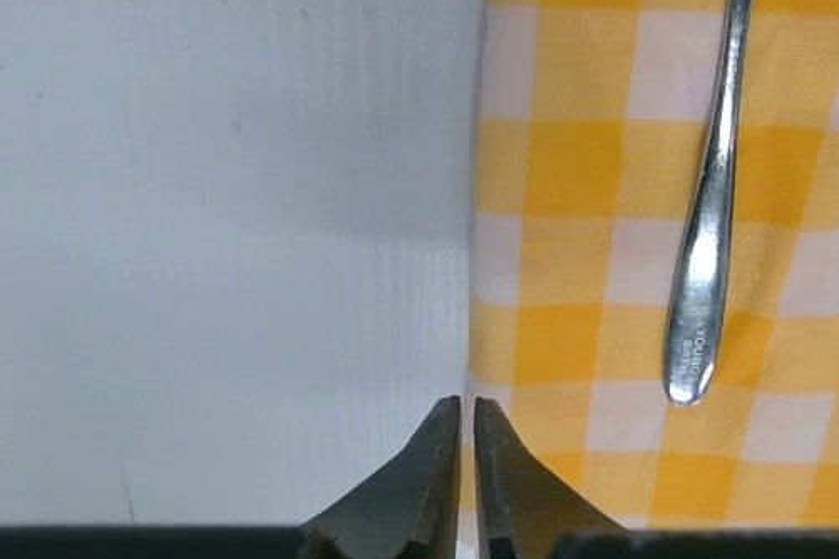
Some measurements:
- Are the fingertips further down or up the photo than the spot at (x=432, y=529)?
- up
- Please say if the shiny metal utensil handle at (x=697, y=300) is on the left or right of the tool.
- right
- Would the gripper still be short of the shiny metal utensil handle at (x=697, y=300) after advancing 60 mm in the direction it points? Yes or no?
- no
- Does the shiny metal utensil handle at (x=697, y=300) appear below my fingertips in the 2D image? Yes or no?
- no
